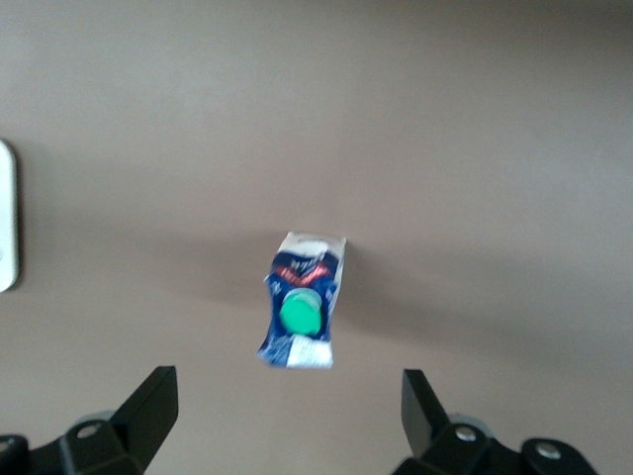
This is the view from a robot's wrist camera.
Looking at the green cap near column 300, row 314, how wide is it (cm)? 3
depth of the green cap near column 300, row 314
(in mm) 298
